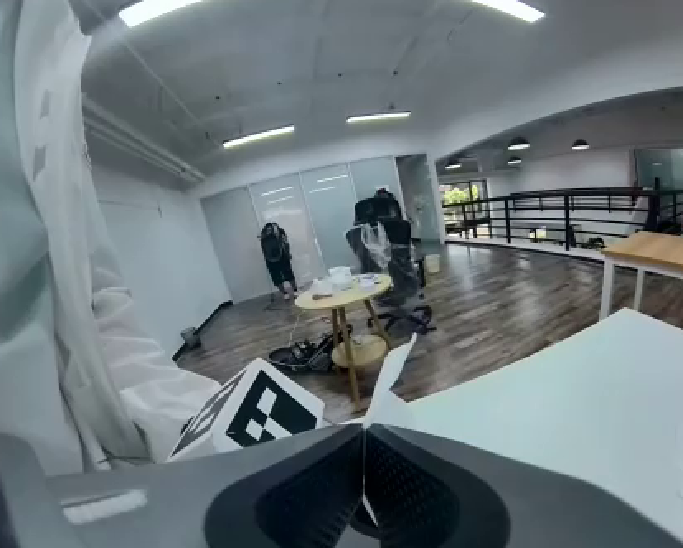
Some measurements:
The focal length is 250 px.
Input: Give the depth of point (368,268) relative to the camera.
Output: I'd estimate 1.818 m.
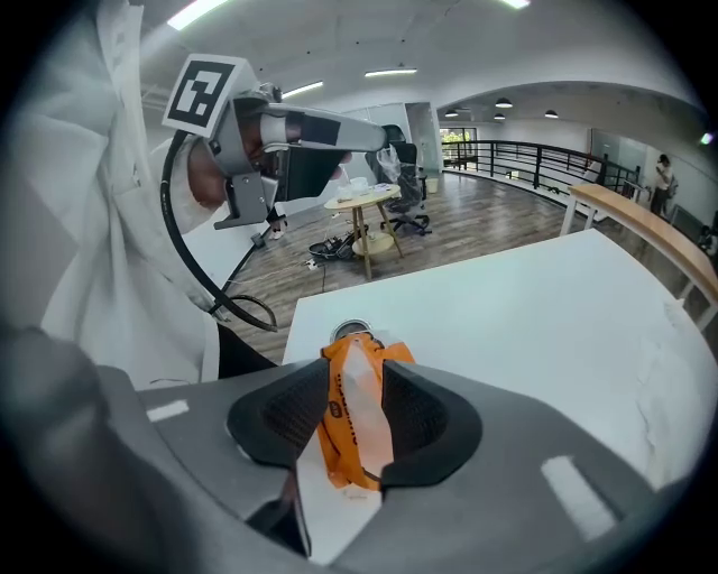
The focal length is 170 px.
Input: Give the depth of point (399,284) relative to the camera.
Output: I'd estimate 0.303 m.
